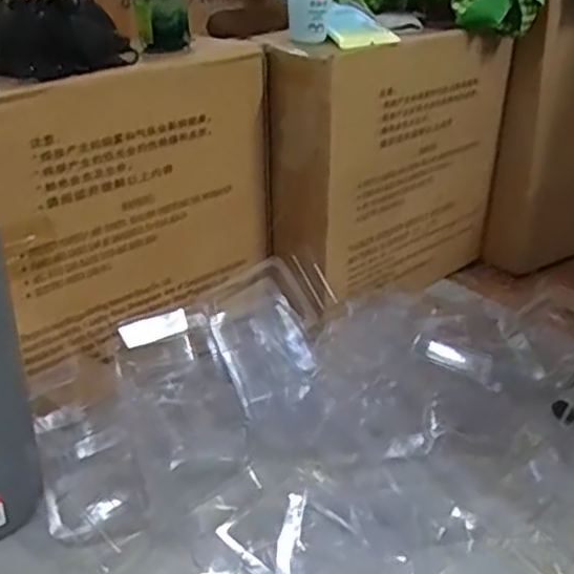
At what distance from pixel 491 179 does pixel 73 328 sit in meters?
0.502

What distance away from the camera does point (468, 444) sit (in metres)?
0.563

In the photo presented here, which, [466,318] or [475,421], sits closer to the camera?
[475,421]

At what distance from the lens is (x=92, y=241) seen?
1.834ft

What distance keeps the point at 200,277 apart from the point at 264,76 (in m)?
0.187

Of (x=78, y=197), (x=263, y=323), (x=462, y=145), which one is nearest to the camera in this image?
(x=78, y=197)

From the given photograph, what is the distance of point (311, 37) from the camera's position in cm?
63.3

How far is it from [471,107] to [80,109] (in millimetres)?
419

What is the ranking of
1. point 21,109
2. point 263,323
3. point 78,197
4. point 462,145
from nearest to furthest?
1. point 21,109
2. point 78,197
3. point 263,323
4. point 462,145

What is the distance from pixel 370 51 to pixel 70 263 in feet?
1.005

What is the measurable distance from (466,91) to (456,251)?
190 mm

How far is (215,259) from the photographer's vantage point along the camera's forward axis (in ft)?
2.170

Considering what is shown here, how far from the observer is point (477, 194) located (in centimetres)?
82.6

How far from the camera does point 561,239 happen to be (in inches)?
34.09

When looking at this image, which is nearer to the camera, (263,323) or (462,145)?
(263,323)

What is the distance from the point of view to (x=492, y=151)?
0.813 m

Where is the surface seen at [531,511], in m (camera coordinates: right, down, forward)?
(0.169, 0.155, 0.521)

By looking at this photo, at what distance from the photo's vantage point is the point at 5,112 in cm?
46.9

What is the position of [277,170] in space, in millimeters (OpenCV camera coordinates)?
(-9, -107, 665)

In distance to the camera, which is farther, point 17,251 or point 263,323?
point 263,323

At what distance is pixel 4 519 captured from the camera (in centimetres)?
47.9

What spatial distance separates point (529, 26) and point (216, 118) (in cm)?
35.1

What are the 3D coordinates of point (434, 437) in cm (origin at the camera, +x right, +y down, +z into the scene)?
(11.1, 11.2, 56.0)
